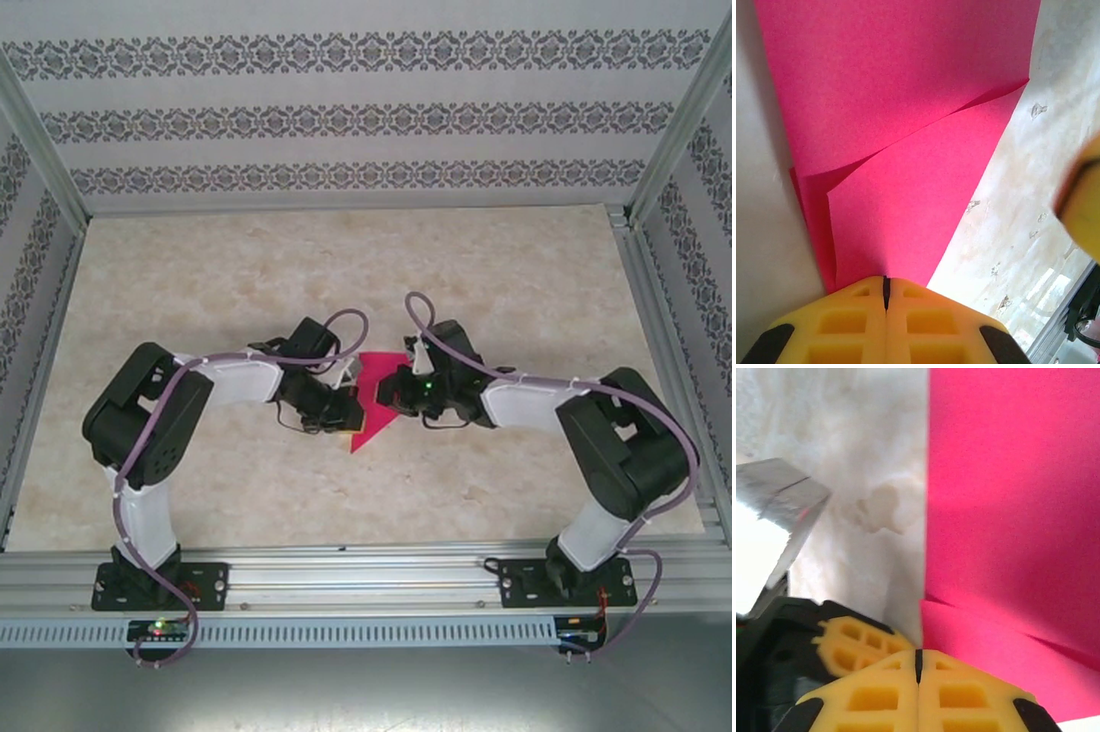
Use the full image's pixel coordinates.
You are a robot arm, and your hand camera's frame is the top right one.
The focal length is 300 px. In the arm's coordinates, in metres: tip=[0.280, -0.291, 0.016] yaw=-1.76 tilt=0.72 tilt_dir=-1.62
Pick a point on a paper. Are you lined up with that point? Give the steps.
Paper: at (897, 91)
Spot straight below the gripper: (881, 288)
Offset right in the image: about 0.002 m
Offset up in the image: about 0.060 m
Image right, in the arm's axes = (cos(yaw), sin(yaw)) = (cos(-1.76), sin(-1.76)) = (-0.188, -0.982)
Image up, in the arm's axes = (-sin(yaw), cos(yaw)) = (0.982, -0.188)
Move = offset right * image right + offset up * image up = 0.002 * (-0.188, -0.982) + 0.060 * (0.982, -0.188) = (0.059, -0.013) m
New position = tip + move = (0.280, -0.291) + (0.059, -0.013) = (0.339, -0.304) m
Distance to move = sqrt(0.059^2 + (-0.013)^2) = 0.060 m
Lined up (within 0.02 m)? 0.060 >= 0.02, so no
